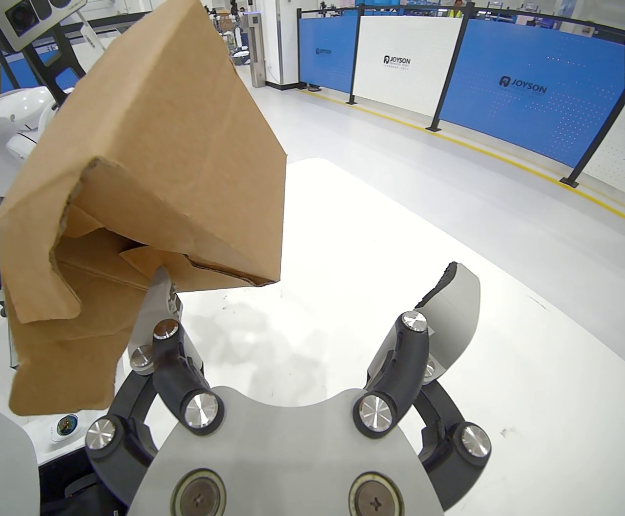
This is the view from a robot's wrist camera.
Which has the larger depth value, the point at (156,416) or the point at (513,59)? Reply in plain English. Answer: The point at (513,59), I'd say.
Work out how far the point at (501,323) is from the camera's viewpoint. (in inches) Reply in plain English. Answer: The depth is 12.8 inches.
I wonder if the point at (472,448) is further away from the camera than the point at (345,316). Answer: no
How much farther from the viewer is the point at (289,54) than the point at (507,465) in inches? Reply in plain English. Answer: I'd say 133.3 inches.
Could you tell me how far apart the point at (156,416) and the point at (472,448) really are in inches? Reply in plain English. Answer: About 13.0 inches apart.
Please give distance of the point at (501,323) from the point at (345,316). (in inches) Reply in plain English. Answer: I get 9.1 inches.
